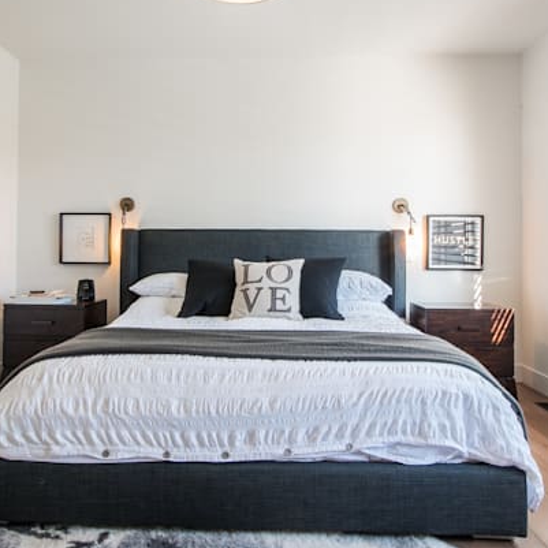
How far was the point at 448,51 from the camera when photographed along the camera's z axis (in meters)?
3.54

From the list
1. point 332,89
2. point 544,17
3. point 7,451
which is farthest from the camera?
point 332,89

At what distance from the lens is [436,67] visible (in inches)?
143

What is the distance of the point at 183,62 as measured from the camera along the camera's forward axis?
3593mm

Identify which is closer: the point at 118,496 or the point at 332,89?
the point at 118,496

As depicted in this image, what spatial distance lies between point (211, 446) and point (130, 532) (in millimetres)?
406

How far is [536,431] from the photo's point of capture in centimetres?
274

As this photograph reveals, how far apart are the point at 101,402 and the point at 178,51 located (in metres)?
2.84

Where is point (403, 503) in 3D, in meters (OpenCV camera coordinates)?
(0.43, 0.76, 1.64)

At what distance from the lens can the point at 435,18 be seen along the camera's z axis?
299 centimetres

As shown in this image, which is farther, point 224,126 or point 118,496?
point 224,126

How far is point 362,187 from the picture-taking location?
12.0 feet

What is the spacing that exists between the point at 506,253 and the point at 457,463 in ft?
8.28

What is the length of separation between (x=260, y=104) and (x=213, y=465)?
2819 millimetres

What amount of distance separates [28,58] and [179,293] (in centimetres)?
229

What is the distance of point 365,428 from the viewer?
64.4 inches

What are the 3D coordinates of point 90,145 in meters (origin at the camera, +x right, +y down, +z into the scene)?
(-1.49, -1.05, 3.65)

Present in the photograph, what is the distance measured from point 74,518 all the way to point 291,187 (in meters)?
2.67

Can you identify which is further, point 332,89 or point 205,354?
point 332,89

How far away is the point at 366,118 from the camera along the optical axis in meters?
3.63

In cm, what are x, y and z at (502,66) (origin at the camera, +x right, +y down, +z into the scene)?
(179, -166, 363)

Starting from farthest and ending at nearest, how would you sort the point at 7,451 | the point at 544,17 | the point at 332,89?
1. the point at 332,89
2. the point at 544,17
3. the point at 7,451

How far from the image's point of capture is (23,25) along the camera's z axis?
306cm
